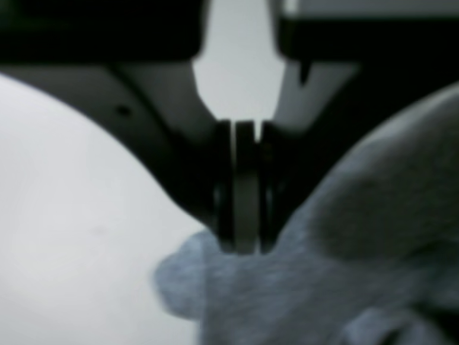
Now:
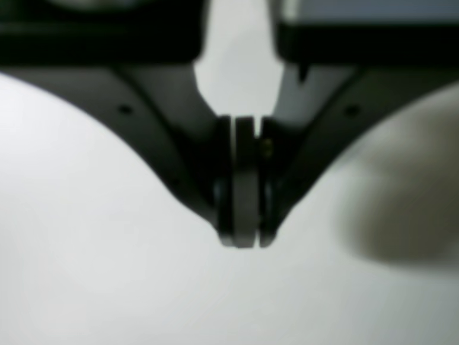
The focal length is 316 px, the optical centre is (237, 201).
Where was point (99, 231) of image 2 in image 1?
[17, 243]
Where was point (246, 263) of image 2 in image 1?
[134, 286]
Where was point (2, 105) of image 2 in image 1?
out of view
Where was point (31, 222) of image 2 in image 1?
out of view
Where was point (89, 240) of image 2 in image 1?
[9, 248]
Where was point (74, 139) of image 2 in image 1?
out of view
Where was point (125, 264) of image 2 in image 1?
[37, 271]
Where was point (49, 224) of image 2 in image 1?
out of view
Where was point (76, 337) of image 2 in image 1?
out of view
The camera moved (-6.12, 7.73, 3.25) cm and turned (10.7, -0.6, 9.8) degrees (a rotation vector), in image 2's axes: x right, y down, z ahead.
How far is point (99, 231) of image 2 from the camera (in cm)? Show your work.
In image 1: (17, 243)
Lens distortion: small
Without the rotation = (17, 243) rotated by (-10.7, 0.6, -9.8) degrees = (26, 344)
Disparity in y = 344 - 231 = 113 px
Pixels from centre = 344 - 201 = 143 px
Depth = (focal length * move down - pixels from centre * move ahead) / disparity = (316 * 7.73 - 143 * 3.25) / 113 = (2442.68 - 464.75) / 113 = 1977.93 / 113 = 17.5 cm
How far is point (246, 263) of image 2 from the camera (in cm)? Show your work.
In image 1: (134, 286)
Lens distortion: small
Without the rotation = (134, 286) rotated by (-10.7, 0.6, -9.8) degrees = (152, 371)
Disparity in y = 371 - 263 = 108 px
Pixels from centre = 371 - 201 = 170 px
Depth = (focal length * move down - pixels from centre * move ahead) / disparity = (316 * 7.73 - 170 * 3.25) / 108 = (2442.68 - 552.5) / 108 = 1890.18 / 108 = 17.5 cm
